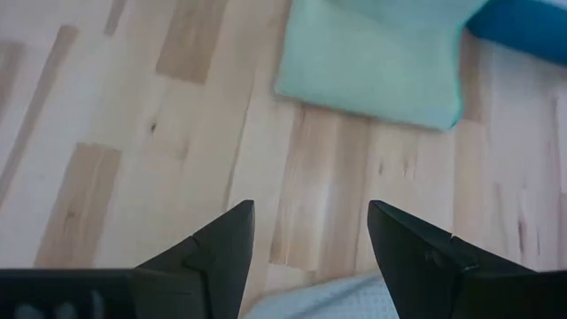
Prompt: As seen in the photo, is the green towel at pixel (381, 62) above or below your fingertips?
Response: above

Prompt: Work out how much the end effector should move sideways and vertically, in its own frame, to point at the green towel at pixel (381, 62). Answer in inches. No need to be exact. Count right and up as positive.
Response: 4, 2

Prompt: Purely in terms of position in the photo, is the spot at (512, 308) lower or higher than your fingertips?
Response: lower

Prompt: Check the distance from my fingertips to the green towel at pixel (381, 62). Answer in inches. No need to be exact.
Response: 10

